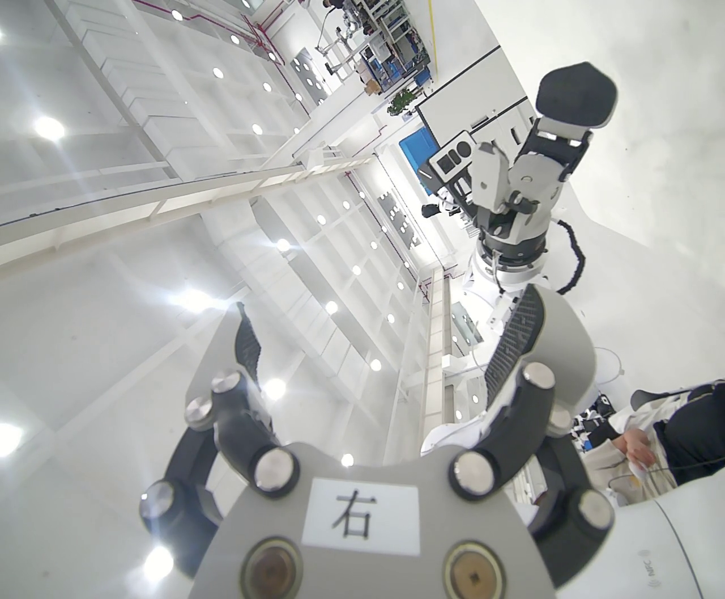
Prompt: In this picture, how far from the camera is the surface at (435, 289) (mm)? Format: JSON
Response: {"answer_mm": 7189}

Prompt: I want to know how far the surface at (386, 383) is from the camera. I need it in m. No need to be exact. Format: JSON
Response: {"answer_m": 5.67}

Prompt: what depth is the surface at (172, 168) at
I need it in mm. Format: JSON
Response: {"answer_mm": 3816}

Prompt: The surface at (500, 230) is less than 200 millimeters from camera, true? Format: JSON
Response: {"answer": false}

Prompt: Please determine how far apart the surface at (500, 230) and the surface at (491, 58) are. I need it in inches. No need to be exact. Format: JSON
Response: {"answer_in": 82}

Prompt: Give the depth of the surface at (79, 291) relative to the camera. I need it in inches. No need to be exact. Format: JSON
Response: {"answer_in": 107}

